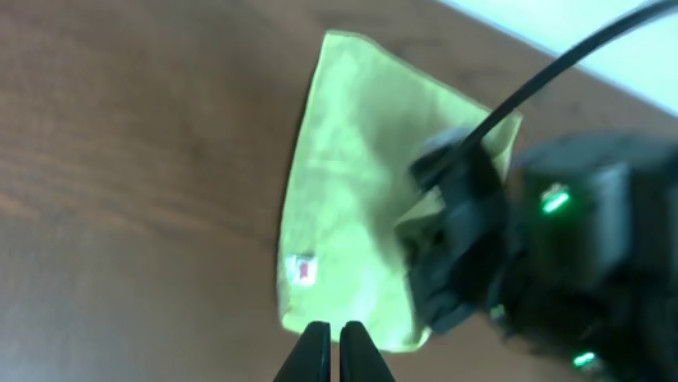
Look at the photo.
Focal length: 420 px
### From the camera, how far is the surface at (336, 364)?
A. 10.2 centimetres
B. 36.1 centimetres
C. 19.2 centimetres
B

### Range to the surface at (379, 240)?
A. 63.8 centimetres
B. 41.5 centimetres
B

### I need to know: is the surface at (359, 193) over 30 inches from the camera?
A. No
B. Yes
A

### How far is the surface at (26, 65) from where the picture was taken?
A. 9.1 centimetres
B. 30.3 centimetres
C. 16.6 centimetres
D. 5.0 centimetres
B

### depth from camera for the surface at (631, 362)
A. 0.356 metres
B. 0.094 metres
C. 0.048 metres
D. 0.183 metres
D

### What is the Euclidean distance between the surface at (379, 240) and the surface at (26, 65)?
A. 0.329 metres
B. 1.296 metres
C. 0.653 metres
A

